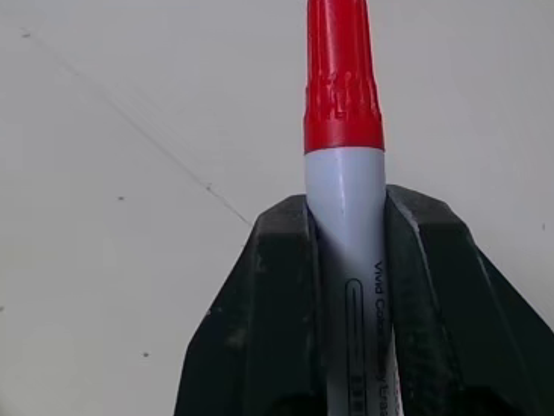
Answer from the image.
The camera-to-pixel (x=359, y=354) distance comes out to 9 cm.
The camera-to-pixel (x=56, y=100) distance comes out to 26 cm.
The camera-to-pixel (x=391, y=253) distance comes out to 9 cm.
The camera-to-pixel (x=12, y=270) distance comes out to 23 cm.
